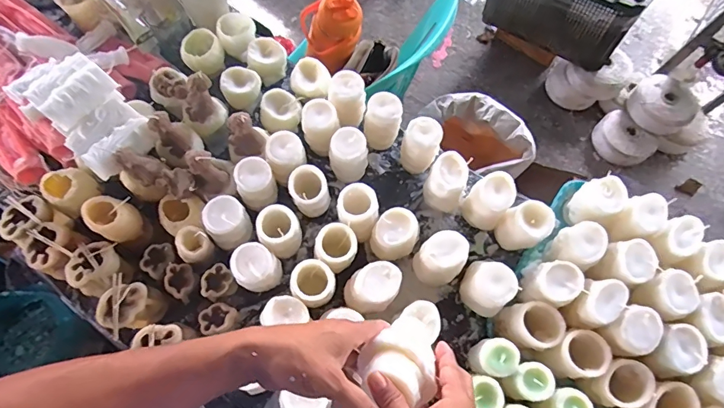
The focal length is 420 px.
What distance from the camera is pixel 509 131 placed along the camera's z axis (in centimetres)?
100.6

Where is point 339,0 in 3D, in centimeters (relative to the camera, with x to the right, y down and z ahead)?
(-5.2, -46.6, 96.7)

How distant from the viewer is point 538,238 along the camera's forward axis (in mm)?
640

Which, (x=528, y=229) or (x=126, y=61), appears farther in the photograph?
(x=126, y=61)

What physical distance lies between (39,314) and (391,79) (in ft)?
3.59

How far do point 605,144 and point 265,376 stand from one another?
1.54 metres

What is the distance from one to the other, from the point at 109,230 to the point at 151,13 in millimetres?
452

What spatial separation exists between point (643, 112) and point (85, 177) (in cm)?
165.3

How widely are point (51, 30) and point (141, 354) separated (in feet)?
2.36

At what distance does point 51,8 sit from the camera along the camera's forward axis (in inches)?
33.22

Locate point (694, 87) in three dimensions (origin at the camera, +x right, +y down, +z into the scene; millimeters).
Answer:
(1330, -466, 1684)

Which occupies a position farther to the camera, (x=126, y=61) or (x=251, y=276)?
(x=126, y=61)

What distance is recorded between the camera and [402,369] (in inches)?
16.26

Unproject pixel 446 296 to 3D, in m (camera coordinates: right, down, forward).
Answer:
(0.141, 0.155, 0.704)

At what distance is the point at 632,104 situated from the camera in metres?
1.50

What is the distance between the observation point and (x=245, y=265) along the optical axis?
23.58 inches

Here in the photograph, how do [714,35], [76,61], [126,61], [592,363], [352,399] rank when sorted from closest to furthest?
[352,399] < [592,363] < [76,61] < [126,61] < [714,35]

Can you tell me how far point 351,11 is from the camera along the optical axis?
98.1 centimetres

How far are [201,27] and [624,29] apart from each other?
1276 mm

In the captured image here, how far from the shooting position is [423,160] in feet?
2.33

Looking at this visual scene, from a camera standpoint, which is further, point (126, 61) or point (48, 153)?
point (126, 61)

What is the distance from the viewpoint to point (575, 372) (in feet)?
1.94

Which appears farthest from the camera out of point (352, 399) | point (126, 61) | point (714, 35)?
point (714, 35)
